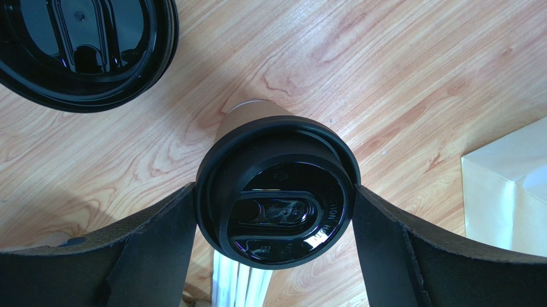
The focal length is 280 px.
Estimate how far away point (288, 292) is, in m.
0.32
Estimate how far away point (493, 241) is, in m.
0.29
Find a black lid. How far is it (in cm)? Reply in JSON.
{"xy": [278, 173], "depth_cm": 12.4}
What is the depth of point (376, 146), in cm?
25.3
